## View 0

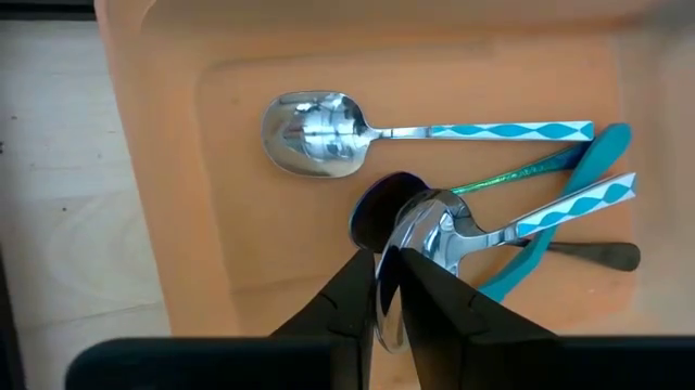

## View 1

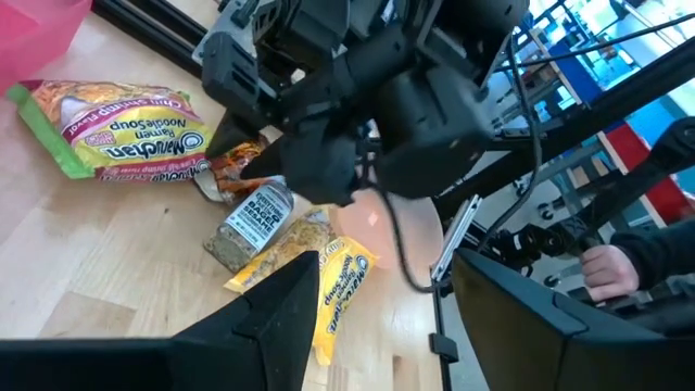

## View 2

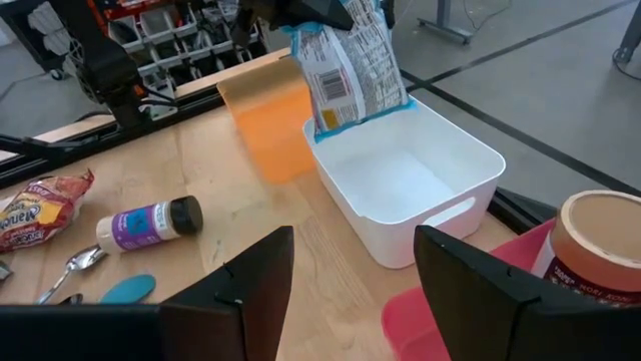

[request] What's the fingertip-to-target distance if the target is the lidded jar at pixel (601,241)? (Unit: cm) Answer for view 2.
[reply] about 17.0 cm
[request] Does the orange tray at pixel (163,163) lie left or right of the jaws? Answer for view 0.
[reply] left
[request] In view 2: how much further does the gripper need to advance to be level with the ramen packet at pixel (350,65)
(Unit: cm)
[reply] about 23.7 cm
